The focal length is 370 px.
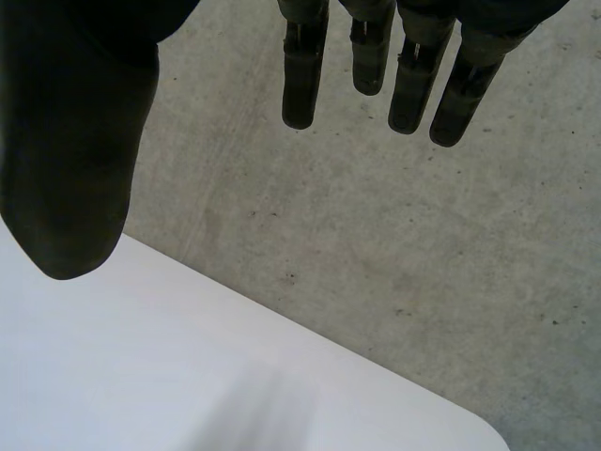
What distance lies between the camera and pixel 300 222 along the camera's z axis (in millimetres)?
668

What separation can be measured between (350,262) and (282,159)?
0.221 m

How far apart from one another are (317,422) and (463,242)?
366 mm

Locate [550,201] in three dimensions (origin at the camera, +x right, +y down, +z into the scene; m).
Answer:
(0.405, -0.033, 0.586)

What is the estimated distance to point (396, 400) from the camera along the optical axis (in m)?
0.599

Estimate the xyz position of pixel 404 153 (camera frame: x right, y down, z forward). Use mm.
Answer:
(179, -115, 619)

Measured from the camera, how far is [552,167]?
0.579 m

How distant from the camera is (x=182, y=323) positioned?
0.575m

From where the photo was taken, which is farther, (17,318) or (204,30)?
(204,30)

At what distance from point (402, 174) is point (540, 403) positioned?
460 millimetres

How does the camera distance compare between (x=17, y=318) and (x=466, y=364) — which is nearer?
(x=17, y=318)

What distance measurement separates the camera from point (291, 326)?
2.201 ft

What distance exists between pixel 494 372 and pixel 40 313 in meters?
0.705

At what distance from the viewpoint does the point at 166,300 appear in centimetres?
60.4

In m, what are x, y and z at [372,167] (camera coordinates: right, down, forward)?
(0.128, -0.093, 0.632)

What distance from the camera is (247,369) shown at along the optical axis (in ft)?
1.742

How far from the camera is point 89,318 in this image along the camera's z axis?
49.5cm

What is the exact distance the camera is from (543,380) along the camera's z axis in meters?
0.623

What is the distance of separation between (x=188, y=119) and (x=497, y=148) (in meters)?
0.536

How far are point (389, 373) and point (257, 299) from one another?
10.76 inches
